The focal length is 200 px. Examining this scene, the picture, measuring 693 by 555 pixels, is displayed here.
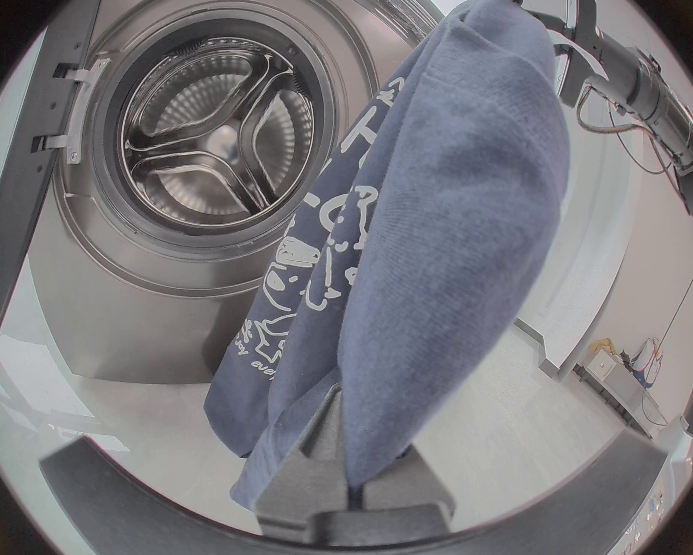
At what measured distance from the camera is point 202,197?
1.339ft

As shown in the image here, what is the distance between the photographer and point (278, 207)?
0.306m

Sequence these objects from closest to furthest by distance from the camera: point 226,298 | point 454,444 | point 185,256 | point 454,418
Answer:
point 185,256 < point 226,298 < point 454,444 < point 454,418

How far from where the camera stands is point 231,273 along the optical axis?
26.4cm

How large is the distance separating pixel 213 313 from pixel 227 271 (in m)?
0.076

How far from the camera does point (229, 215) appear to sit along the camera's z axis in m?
0.471

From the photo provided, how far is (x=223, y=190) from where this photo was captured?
43.2 centimetres

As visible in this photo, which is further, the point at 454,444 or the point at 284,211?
the point at 454,444

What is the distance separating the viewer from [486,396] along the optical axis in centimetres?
60.8

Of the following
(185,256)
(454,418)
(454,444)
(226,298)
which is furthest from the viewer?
(454,418)

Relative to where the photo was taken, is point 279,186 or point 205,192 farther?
point 279,186

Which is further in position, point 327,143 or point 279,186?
point 279,186

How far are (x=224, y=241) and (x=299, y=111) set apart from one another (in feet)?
1.455

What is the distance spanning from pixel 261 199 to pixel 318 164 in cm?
31.3

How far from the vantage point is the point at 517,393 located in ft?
2.224

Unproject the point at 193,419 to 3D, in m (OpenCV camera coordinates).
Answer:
(-0.295, 0.269, 0.262)

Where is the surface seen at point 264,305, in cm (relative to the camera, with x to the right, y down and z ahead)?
(-6.0, 2.1, 13.7)

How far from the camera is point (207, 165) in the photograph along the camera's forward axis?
1.241 ft

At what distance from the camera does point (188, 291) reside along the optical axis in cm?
23.6

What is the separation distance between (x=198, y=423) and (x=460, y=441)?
650mm

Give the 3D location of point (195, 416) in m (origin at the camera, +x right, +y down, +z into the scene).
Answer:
(-0.293, 0.266, 0.270)

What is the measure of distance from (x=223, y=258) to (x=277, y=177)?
35.5 centimetres

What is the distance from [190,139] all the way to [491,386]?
52.84 inches
